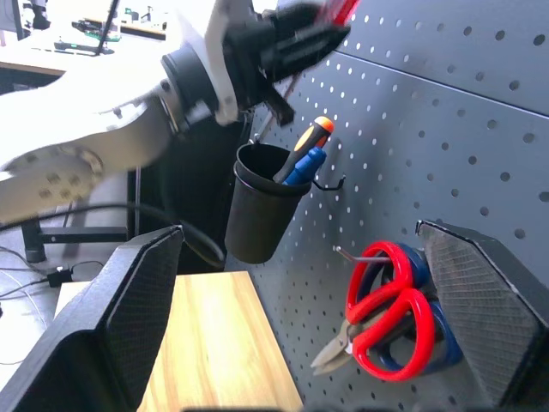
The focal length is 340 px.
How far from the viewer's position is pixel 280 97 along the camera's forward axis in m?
0.271

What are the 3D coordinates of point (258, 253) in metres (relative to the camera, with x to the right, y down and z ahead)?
(-0.015, 0.059, 0.423)

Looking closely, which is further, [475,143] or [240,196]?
[240,196]

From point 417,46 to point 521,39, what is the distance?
0.083 meters

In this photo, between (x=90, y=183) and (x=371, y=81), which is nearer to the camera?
(x=90, y=183)

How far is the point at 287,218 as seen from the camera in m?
0.397

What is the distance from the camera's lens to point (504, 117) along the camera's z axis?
20.8cm

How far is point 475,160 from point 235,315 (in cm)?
40.0

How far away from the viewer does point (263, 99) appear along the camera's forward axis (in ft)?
0.873

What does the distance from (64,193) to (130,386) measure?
203mm

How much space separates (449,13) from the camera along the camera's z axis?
0.799ft

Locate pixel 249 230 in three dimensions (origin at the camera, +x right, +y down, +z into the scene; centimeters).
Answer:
(-2.5, 2.8, 39.7)

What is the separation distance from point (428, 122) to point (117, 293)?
26.1 cm

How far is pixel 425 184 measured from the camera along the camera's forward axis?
26.4 centimetres

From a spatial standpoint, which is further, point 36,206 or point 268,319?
point 268,319

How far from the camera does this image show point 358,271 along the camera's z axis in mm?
298

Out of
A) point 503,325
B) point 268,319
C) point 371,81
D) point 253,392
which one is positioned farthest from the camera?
point 268,319

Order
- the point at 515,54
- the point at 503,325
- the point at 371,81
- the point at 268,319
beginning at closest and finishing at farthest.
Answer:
the point at 503,325, the point at 515,54, the point at 371,81, the point at 268,319

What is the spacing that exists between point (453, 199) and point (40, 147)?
28.2 centimetres

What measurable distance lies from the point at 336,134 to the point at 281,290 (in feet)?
0.838

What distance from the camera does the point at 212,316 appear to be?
50.7 cm

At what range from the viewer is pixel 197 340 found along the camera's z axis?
46.1 centimetres

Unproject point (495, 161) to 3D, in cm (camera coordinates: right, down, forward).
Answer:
(14.4, -2.9, 21.4)
